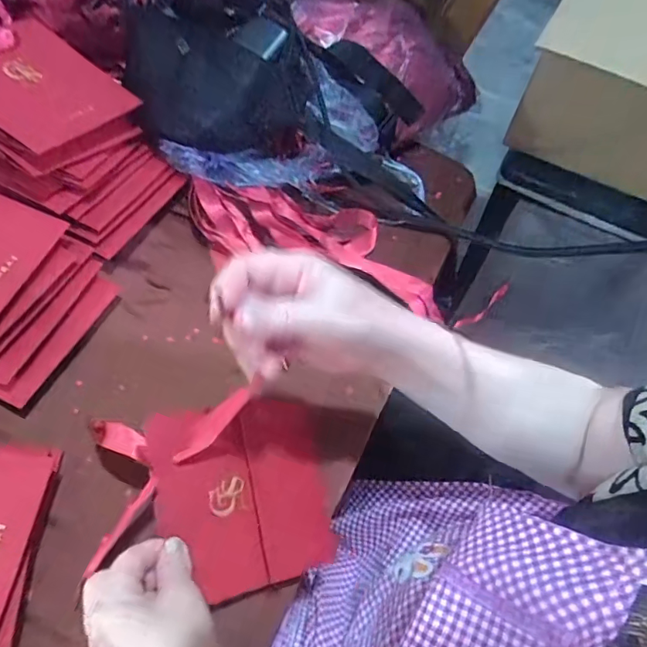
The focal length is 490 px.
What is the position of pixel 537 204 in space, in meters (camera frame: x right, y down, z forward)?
(0.312, -0.172, 0.744)

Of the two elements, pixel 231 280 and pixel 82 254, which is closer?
pixel 231 280

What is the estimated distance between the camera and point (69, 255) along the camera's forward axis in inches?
18.04

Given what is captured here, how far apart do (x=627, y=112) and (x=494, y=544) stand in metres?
0.53

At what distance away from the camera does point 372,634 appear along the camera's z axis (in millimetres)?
361

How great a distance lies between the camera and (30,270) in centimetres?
43.3

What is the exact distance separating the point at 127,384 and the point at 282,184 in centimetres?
26.9

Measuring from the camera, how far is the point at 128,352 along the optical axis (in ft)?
1.48

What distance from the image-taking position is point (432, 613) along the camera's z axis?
11.31 inches

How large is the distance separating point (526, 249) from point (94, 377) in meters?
0.75

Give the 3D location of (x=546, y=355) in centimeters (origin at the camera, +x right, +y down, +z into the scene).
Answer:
(48.0, 7.1, 108.3)

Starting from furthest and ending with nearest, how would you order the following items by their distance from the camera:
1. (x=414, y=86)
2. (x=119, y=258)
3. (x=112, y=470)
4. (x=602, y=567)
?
1. (x=414, y=86)
2. (x=119, y=258)
3. (x=112, y=470)
4. (x=602, y=567)

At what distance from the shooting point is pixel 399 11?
61.4cm

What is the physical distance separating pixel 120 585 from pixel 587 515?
0.975 ft

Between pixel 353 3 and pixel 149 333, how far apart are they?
1.372ft

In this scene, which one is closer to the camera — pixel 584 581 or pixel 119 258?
pixel 584 581

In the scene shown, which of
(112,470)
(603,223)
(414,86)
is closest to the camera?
(112,470)

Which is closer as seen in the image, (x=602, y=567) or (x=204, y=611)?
(x=602, y=567)

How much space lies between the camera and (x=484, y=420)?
14.60 inches

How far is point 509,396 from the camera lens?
36.3 centimetres

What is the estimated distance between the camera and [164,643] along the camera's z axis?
0.840ft

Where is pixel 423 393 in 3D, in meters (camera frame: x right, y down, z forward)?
(0.073, 0.052, 0.361)

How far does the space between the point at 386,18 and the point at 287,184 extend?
0.22m
